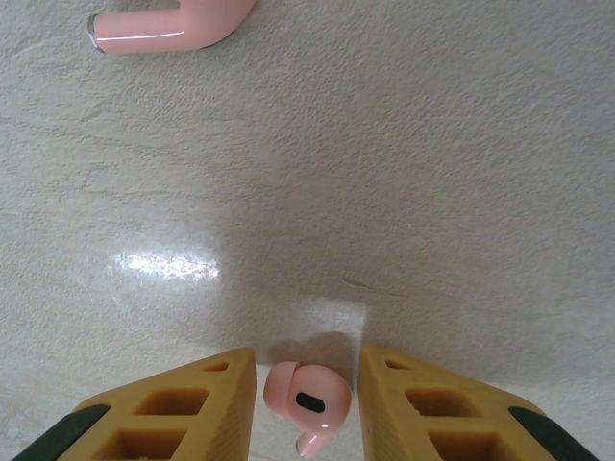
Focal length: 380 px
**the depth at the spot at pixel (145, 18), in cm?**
6.4

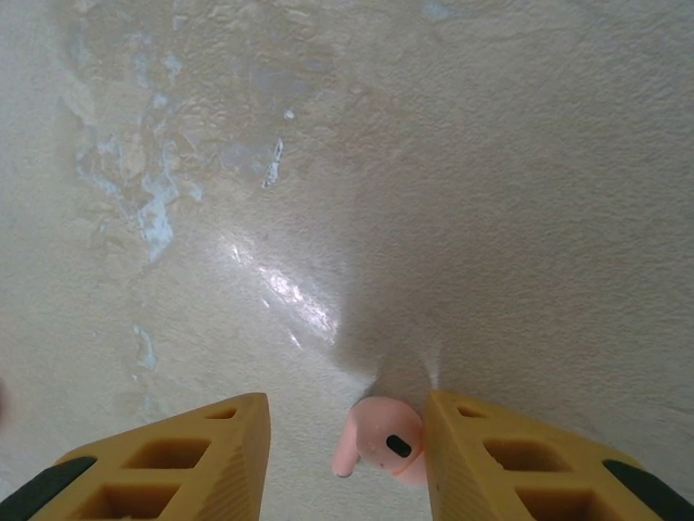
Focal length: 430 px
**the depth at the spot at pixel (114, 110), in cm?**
11.8

